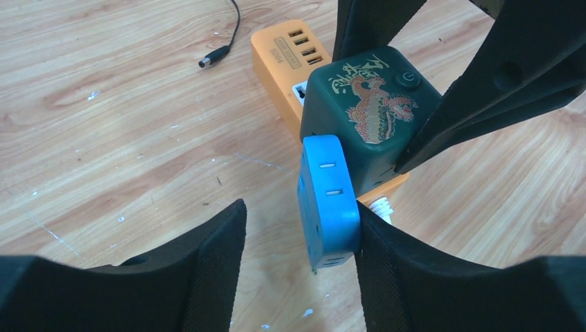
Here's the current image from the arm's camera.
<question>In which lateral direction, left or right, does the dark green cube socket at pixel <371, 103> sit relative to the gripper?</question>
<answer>right</answer>
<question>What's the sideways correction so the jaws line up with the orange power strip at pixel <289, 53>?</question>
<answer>left by 0.008 m</answer>
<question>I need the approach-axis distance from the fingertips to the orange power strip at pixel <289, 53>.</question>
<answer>roughly 0.134 m</answer>
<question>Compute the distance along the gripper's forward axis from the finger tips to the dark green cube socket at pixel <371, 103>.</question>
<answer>roughly 0.031 m</answer>
